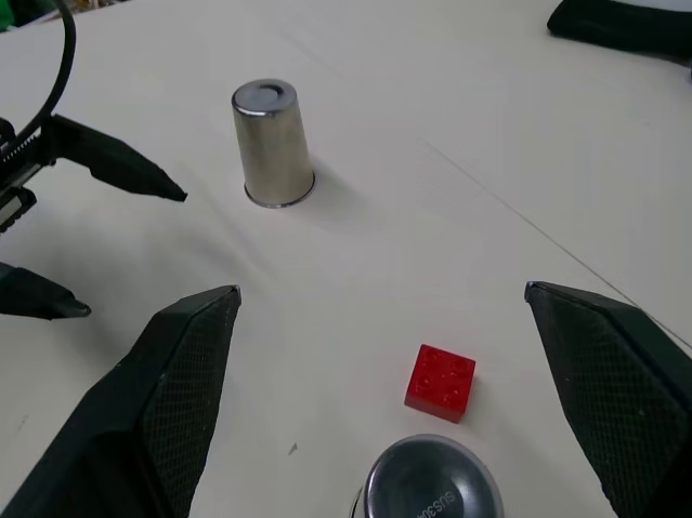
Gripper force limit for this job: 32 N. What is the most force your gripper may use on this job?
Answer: 32 N
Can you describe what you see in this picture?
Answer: Black gripper fingers reach over a white table holding a red toy brick and two metal cup-like objects, with another black gripper at the left.
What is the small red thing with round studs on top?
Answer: It is a red toy building brick.
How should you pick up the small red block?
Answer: Grip it gently by opposite sides.
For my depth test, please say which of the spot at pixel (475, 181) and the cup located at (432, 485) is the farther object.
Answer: Of the spot at pixel (475, 181) and the cup located at (432, 485), the one farther from the camera is the spot at pixel (475, 181).
